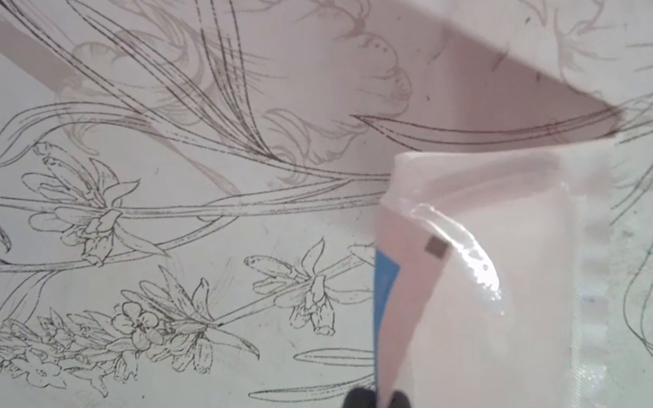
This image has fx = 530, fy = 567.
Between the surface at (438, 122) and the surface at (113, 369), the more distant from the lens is the surface at (113, 369).
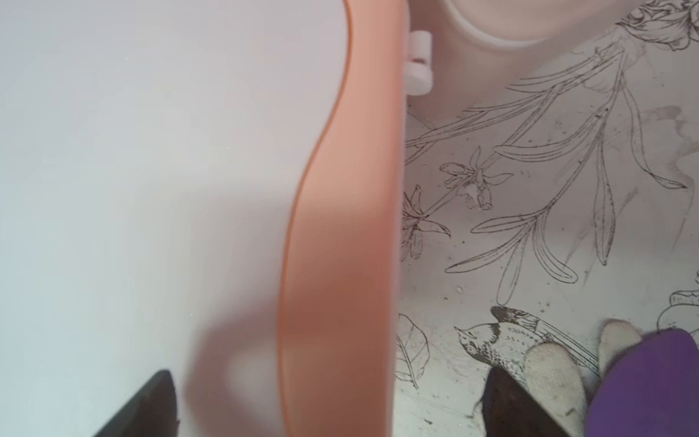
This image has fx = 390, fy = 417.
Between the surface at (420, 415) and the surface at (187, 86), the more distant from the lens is the surface at (420, 415).
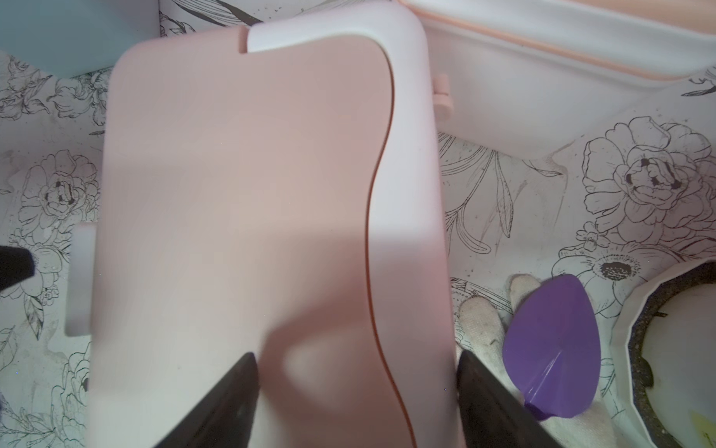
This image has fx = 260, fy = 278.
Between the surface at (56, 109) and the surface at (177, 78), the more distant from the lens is the surface at (56, 109).
